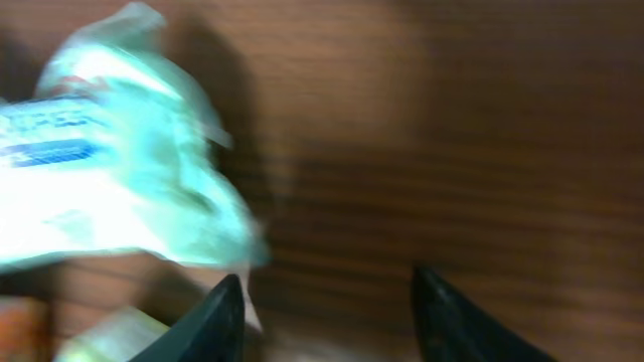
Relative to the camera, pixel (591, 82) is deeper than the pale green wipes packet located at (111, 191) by 21mm.
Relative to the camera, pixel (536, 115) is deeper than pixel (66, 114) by 21mm.
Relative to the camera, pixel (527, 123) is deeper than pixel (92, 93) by 20mm.
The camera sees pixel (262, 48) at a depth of 112mm.
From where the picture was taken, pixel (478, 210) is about 97mm away.
